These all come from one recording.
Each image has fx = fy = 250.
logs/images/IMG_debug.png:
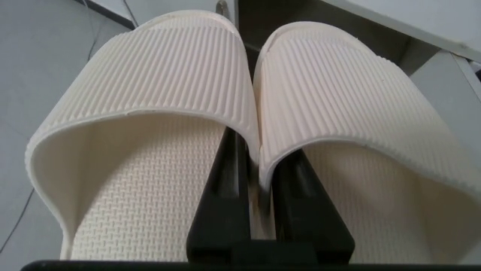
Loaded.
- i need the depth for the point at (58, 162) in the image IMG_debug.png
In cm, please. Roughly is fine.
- ~16 cm.
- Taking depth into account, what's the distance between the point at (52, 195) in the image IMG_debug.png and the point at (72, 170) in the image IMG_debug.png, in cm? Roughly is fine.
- ~2 cm.
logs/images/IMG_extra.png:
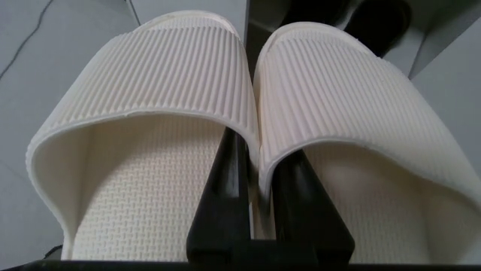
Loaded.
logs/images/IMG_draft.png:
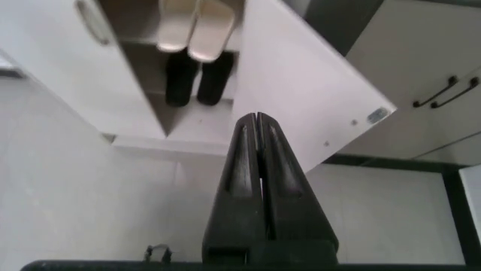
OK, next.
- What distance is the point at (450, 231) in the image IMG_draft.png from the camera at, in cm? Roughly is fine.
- ~107 cm.
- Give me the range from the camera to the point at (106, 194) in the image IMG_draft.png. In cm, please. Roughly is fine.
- ~100 cm.
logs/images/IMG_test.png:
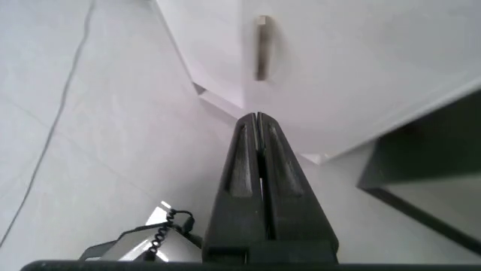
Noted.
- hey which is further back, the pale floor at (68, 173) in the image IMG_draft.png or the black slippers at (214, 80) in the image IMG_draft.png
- The pale floor.
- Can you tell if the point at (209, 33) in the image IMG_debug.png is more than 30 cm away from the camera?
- No.
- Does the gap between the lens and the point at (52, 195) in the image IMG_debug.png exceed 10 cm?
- Yes.
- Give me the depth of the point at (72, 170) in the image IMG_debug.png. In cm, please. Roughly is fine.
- ~17 cm.
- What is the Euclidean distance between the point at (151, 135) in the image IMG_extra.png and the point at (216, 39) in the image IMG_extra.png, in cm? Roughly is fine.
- ~9 cm.
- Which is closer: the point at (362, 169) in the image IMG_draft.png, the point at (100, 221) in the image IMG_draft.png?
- The point at (100, 221) in the image IMG_draft.png.
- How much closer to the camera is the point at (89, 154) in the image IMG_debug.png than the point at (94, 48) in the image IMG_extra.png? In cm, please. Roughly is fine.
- 79 cm.
